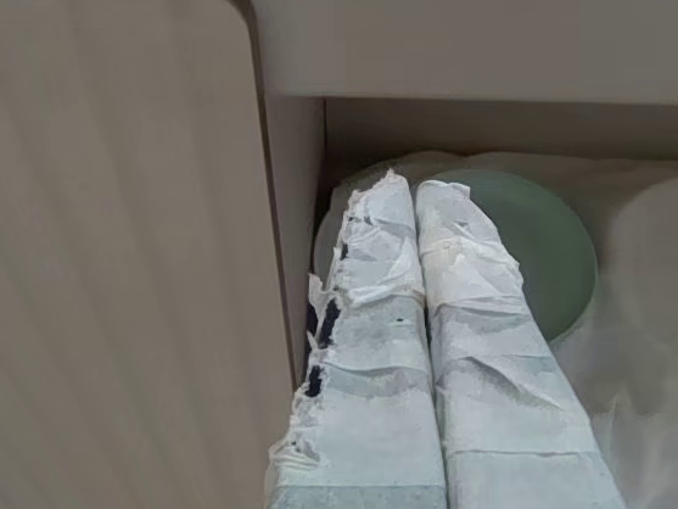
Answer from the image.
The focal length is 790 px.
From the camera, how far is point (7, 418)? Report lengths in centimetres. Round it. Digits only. 59
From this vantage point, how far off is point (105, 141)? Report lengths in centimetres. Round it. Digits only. 37
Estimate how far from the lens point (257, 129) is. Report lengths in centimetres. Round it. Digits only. 36
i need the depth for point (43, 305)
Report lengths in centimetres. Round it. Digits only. 47
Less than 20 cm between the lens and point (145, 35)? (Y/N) N
